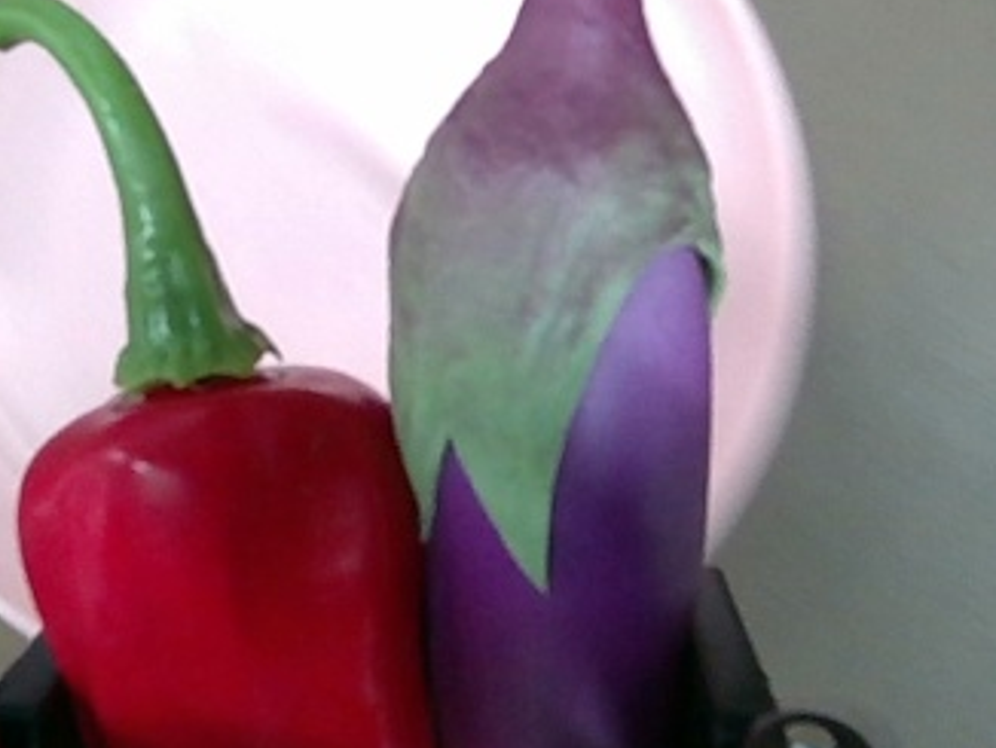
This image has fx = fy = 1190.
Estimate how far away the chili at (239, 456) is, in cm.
12.1
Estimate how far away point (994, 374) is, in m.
0.26
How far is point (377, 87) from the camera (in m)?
0.25
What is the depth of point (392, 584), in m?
0.13
